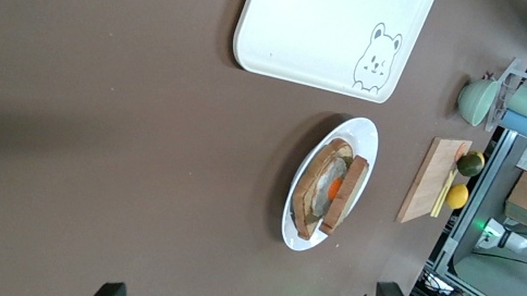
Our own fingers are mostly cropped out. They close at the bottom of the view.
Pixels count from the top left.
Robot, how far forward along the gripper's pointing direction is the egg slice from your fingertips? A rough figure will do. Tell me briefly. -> 432 mm more.
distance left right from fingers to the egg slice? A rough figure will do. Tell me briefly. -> Around 77 mm right.
